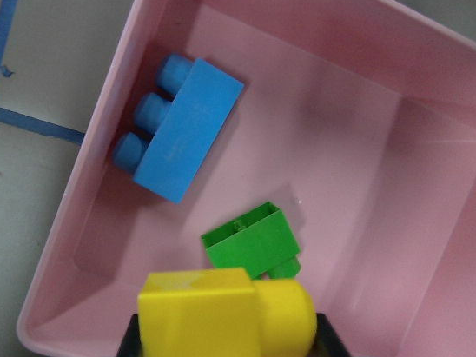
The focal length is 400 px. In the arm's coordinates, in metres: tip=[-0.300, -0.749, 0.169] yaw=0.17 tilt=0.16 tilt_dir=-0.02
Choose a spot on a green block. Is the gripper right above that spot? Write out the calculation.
Green block: pixel (257, 242)
Spot straight below the gripper: (232, 329)
Error right in the image ≈ 0.049 m
Error up in the image ≈ -0.003 m
Image right, in the arm's axes = (cos(yaw), sin(yaw)) = (cos(0.17), sin(0.17)) = (0.986, 0.169)
Image up, in the arm's axes = (-sin(yaw), cos(yaw)) = (-0.169, 0.986)
Move = error right × image right + error up × image up = 0.049 × (0.986, 0.169) + (-0.003) × (-0.169, 0.986) = (0.049, 0.005) m
New position = tip + move = (-0.300, -0.749) + (0.049, 0.005) = (-0.251, -0.744) m
Length of the move = √(0.049² + 0.005²) = 0.049 m
Lined up (within 0.02 m)? 0.049 ≥ 0.02, so no
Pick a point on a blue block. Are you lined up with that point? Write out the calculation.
Blue block: pixel (186, 125)
Spot straight below the gripper: (232, 329)
Error right in the image ≈ -0.002 m
Error up in the image ≈ 0.083 m
Image right, in the arm's axes = (cos(yaw), sin(yaw)) = (cos(0.17), sin(0.17)) = (0.986, 0.169)
Image up, in the arm's axes = (-sin(yaw), cos(yaw)) = (-0.169, 0.986)
Move = error right × image right + error up × image up = -0.002 × (0.986, 0.169) + 0.083 × (-0.169, 0.986) = (-0.016, 0.082) m
New position = tip + move = (-0.300, -0.749) + (-0.016, 0.082) = (-0.316, -0.667) m
Length of the move = √((-0.016)² + 0.082²) = 0.084 m
Lined up (within 0.02 m)? 0.084 ≥ 0.02, so no
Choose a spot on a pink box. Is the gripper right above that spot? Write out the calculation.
Pink box: pixel (350, 128)
Spot straight below the gripper: (232, 329)
Error right in the image ≈ 0.137 m
Error up in the image ≈ 0.079 m
Image right, in the arm's axes = (cos(yaw), sin(yaw)) = (cos(0.17), sin(0.17)) = (0.986, 0.169)
Image up, in the arm's axes = (-sin(yaw), cos(yaw)) = (-0.169, 0.986)
Move = error right × image right + error up × image up = 0.137 × (0.986, 0.169) + 0.079 × (-0.169, 0.986) = (0.122, 0.101) m
New position = tip + move = (-0.300, -0.749) + (0.122, 0.101) = (-0.178, -0.648) m
Length of the move = √(0.122² + 0.101²) = 0.158 m
Lined up (within 0.02 m)? 0.158 ≥ 0.02, so no
